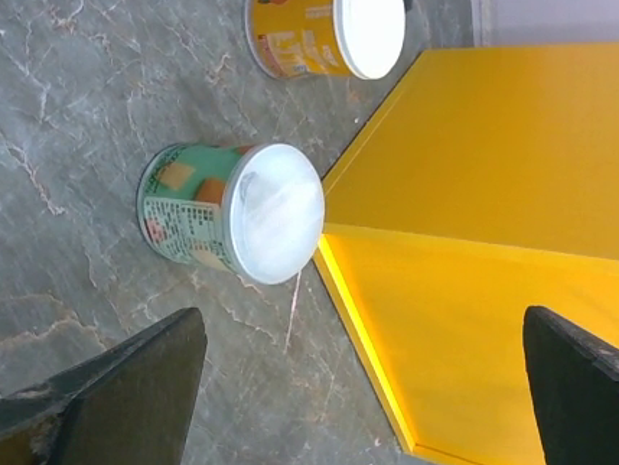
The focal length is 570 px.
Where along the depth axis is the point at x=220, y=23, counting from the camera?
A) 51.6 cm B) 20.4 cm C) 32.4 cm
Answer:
C
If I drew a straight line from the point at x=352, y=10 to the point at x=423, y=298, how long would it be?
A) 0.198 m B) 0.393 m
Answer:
A
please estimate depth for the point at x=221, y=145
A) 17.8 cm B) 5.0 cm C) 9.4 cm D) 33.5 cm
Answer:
D
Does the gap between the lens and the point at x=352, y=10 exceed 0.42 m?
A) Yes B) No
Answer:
B
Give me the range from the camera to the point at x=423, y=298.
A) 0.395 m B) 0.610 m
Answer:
A
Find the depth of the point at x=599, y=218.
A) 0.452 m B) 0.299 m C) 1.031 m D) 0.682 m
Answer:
B
